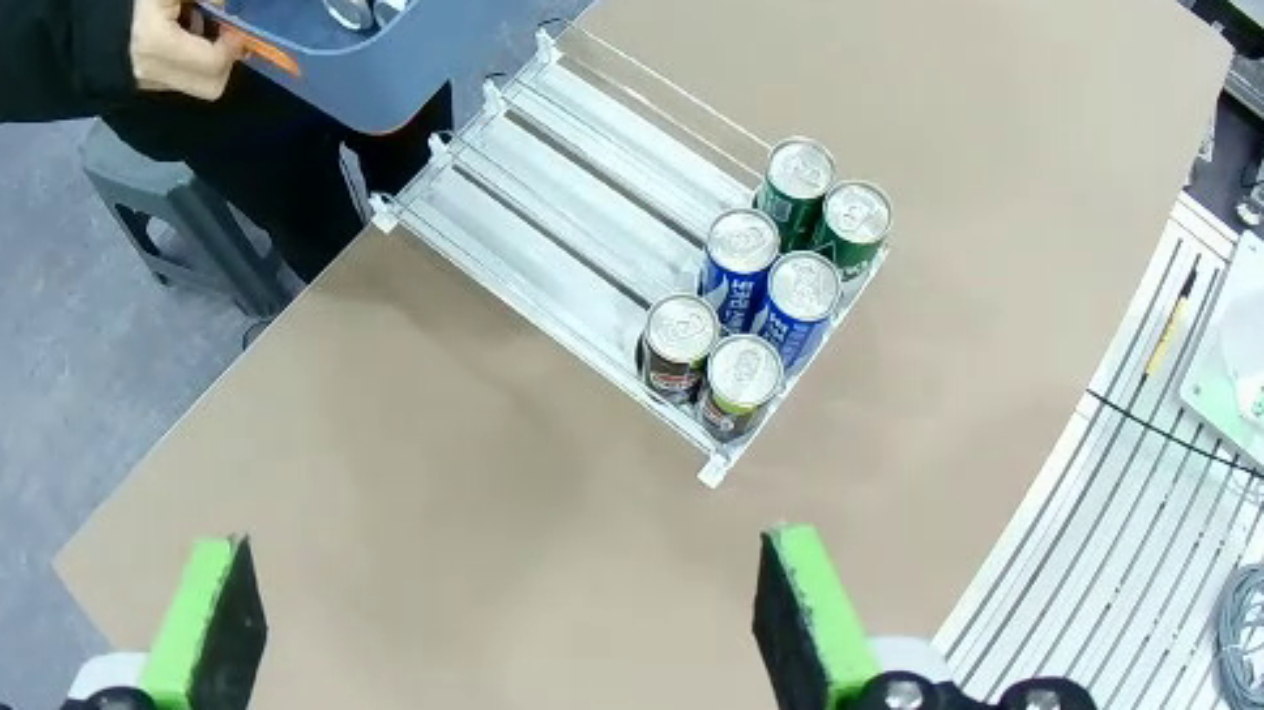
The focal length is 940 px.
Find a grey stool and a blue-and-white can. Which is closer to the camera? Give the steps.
Grey stool: at (144, 191), depth ≈ 146.2 cm
Blue-and-white can: at (742, 249), depth ≈ 64.1 cm
Compare the depths: 64.1 < 146.2
Closer to the camera: blue-and-white can
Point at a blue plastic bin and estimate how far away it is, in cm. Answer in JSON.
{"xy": [369, 82], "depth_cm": 58.9}
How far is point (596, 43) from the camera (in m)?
0.90
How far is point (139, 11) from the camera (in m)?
0.56
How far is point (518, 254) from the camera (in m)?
0.81
